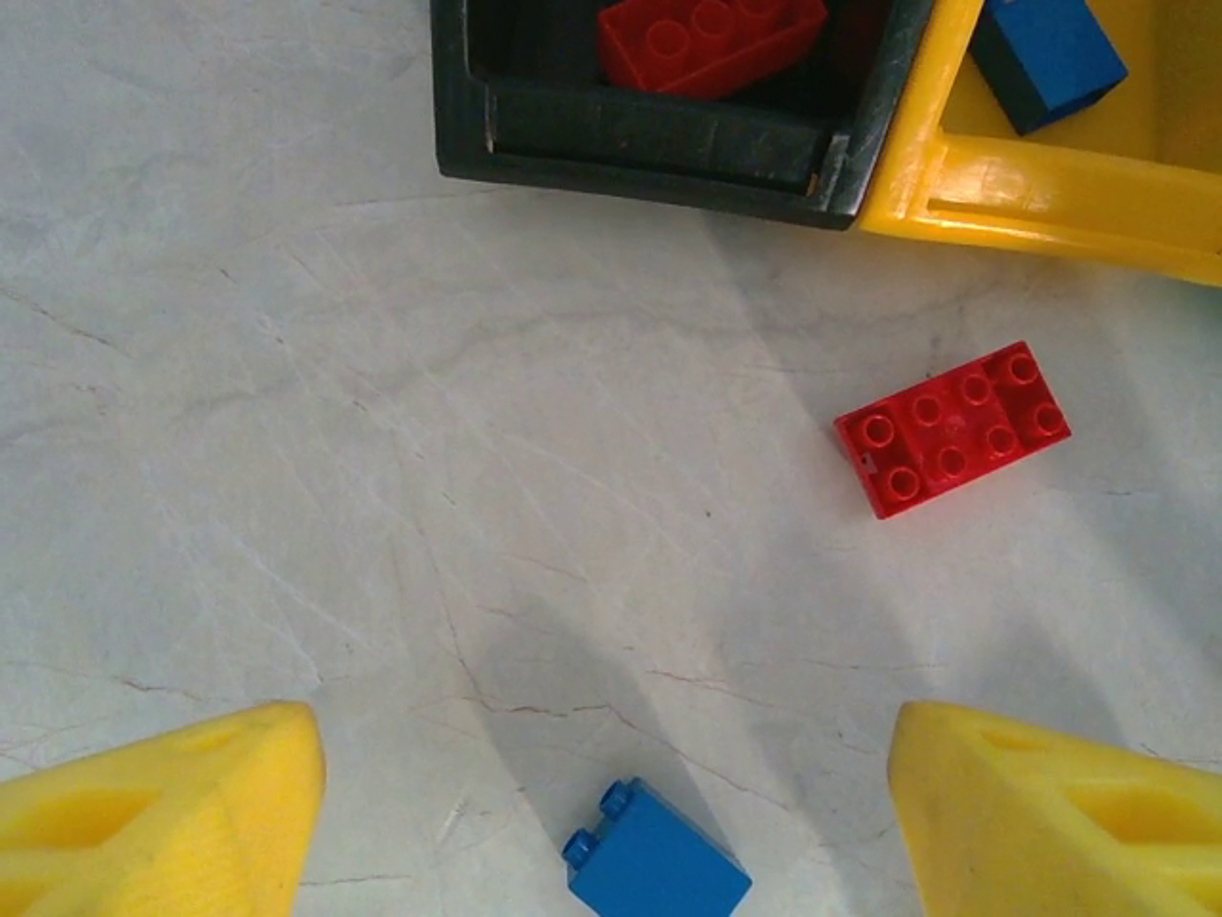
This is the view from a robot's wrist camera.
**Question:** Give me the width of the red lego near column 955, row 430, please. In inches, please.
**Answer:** About 1.2 in across.

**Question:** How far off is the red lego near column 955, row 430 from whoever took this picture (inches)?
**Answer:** Looks like 8.4 in.

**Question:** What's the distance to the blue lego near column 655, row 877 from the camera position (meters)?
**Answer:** Looks like 0.195 m.

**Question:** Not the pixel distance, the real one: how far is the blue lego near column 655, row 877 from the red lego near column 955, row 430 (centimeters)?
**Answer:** My estimate is 14.8 cm.

